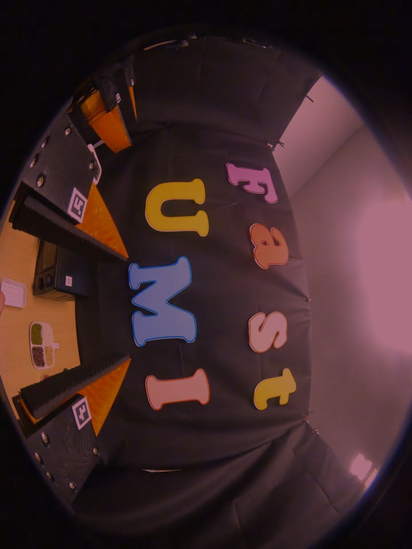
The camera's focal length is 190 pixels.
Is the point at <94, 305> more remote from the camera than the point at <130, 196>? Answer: no
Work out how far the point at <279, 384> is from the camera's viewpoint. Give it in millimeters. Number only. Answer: 700
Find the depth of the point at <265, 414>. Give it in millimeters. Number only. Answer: 647
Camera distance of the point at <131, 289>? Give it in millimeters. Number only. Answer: 666
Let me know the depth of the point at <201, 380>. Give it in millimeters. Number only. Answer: 638
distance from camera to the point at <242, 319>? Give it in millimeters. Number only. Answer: 726
